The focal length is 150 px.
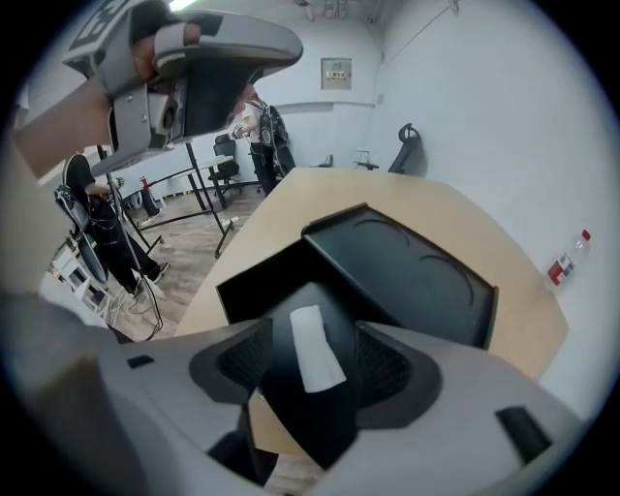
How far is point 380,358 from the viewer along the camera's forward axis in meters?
0.069

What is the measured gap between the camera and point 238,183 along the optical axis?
3021mm

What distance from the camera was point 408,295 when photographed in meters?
0.132

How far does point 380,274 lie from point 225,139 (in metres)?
3.685

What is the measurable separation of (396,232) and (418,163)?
1423 millimetres

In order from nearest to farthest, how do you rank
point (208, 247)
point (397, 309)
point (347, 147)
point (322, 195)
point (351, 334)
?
1. point (397, 309)
2. point (351, 334)
3. point (322, 195)
4. point (208, 247)
5. point (347, 147)

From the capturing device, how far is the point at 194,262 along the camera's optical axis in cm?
140.0

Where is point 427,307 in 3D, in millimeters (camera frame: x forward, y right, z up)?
(120, 118, -60)

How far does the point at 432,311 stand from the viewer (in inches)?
4.59

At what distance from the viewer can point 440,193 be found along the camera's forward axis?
1.863 feet

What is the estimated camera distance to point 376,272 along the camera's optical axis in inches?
6.25

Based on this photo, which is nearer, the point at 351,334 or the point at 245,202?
the point at 351,334

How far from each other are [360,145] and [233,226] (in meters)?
2.506

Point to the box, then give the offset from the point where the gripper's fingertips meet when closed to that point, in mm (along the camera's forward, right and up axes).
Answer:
[407, 272], offset (48, 120, 25)

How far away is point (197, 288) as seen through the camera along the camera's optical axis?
1.155 metres

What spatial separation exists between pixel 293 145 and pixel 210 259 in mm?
2410

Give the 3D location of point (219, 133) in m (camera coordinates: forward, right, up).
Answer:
(2.314, -1.969, 2.475)

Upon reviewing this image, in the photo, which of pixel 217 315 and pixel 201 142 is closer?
pixel 217 315

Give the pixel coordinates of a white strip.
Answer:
(312,350)
